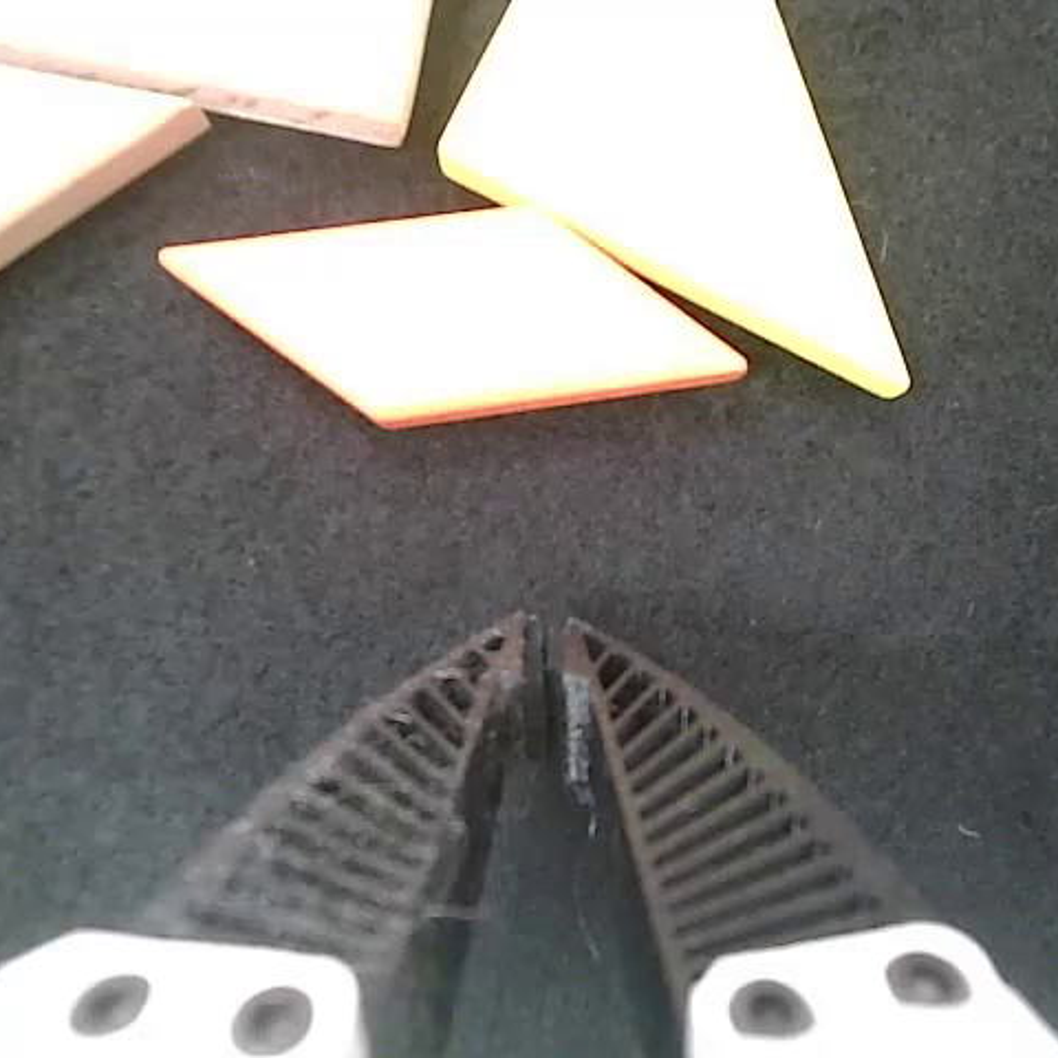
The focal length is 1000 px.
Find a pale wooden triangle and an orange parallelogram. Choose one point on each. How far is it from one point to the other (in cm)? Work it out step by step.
Pale wooden triangle: at (9, 155), depth: about 12.3 cm
Orange parallelogram: at (446, 309), depth: about 12.5 cm
Offset across the image: about 5.6 cm
Depth offset = 12.5 - 12.3 = 0.2 cm
Distance = sqrt(offset across the image^2 + depth offset^2) = sqrt(5.6^2 + 0.2^2) = 5.6 cm
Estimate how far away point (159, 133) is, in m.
0.13
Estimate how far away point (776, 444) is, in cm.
13.6
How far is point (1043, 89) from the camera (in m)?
0.14
